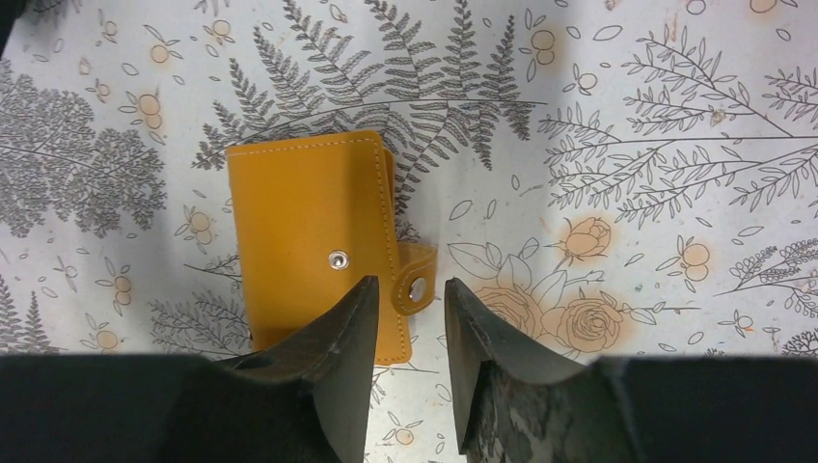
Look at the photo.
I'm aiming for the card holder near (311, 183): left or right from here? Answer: Left
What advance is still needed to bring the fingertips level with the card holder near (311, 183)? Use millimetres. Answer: 43 millimetres
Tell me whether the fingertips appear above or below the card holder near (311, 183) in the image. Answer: Below
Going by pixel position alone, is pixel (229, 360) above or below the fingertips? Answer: Below
